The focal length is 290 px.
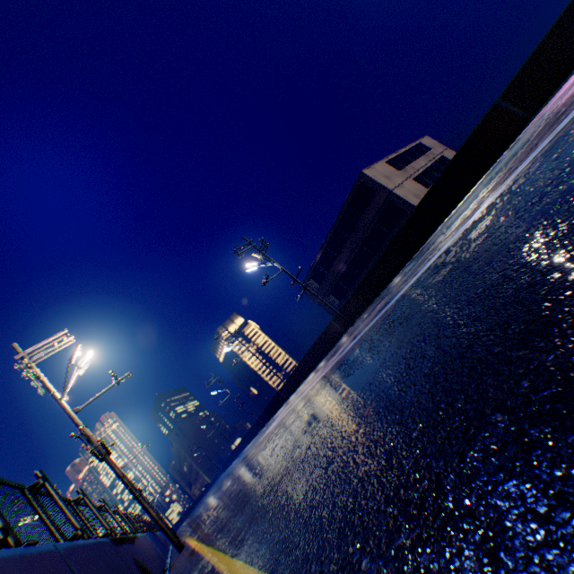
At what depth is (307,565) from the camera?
55.6 inches

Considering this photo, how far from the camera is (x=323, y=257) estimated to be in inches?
1252

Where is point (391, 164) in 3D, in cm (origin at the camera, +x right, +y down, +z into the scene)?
(1078, -1263, 2961)

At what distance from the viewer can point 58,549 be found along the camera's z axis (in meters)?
2.62

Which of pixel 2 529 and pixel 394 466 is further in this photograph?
pixel 2 529

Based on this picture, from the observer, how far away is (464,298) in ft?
7.45

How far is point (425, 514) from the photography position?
0.96 metres

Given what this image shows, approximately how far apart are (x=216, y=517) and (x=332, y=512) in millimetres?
7089

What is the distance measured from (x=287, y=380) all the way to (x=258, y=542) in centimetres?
2647

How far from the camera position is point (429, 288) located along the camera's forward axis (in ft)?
13.0

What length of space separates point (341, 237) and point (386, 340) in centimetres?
2610

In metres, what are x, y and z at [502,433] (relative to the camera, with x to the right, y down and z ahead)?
(0.69, 0.47, 0.92)

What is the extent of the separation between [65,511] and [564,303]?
603 cm

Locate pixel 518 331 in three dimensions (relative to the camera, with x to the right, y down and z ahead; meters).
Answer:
(1.01, 0.19, 1.25)

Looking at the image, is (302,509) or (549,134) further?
(549,134)

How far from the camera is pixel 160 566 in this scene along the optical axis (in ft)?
25.7

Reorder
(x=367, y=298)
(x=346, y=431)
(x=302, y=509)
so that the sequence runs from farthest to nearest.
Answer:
(x=367, y=298), (x=346, y=431), (x=302, y=509)

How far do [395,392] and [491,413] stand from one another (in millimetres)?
1116

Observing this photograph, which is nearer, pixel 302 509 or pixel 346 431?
pixel 302 509

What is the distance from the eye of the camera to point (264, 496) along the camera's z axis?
363 cm

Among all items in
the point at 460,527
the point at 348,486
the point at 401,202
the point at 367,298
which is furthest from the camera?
the point at 401,202

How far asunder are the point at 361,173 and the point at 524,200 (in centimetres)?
2319

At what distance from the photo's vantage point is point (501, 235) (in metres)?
2.62
